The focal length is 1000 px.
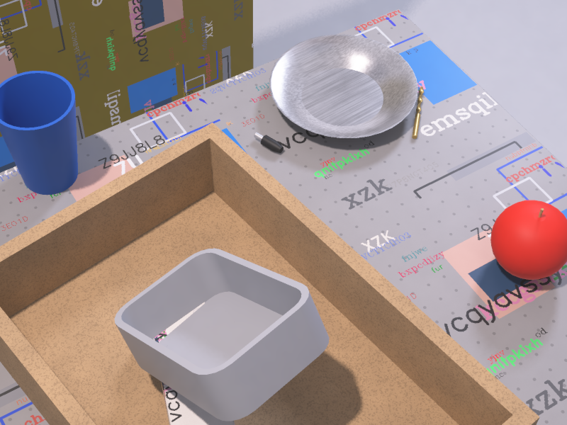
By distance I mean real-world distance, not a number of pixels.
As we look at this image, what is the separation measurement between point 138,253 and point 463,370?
31.3 centimetres

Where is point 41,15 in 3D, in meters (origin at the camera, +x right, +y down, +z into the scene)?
(-0.309, -0.252, 1.283)

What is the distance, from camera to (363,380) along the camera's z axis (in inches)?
32.24

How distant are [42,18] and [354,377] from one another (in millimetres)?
707

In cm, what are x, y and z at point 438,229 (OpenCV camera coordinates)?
(14.2, 1.5, 92.3)

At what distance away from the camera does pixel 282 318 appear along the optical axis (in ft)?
2.26

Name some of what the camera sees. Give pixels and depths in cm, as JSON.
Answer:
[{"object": "plate", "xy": [343, 86], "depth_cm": 103.3}]

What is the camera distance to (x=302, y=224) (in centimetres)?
83.0

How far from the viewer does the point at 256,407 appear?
68.6 cm

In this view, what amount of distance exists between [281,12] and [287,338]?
5.262ft

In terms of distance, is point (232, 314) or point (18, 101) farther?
point (18, 101)

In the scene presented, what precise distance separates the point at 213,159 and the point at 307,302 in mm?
247

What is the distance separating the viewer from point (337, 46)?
1053 millimetres

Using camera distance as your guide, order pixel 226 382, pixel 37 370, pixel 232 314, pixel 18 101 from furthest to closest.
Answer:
pixel 18 101 → pixel 232 314 → pixel 37 370 → pixel 226 382

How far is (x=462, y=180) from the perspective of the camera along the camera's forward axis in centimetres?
96.0

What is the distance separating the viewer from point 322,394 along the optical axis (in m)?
0.81

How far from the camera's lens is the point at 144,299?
0.79 meters
